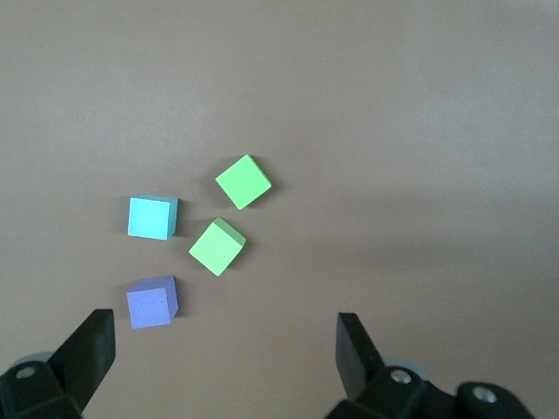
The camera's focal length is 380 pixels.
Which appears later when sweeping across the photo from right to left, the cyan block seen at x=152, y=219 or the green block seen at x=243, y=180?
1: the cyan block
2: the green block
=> 1
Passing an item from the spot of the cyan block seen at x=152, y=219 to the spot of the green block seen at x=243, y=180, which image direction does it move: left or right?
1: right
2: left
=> 1
